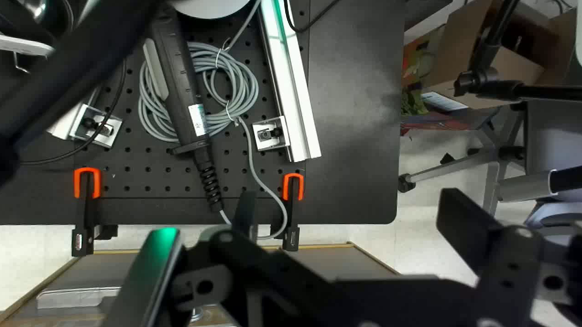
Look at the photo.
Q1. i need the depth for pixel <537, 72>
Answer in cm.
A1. 76.2

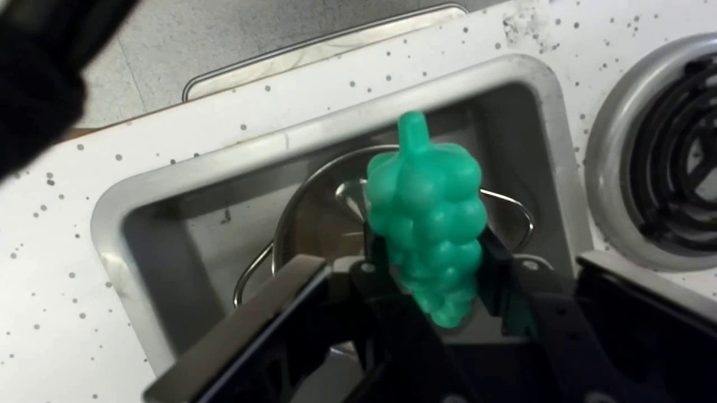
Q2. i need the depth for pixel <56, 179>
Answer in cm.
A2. 19.6

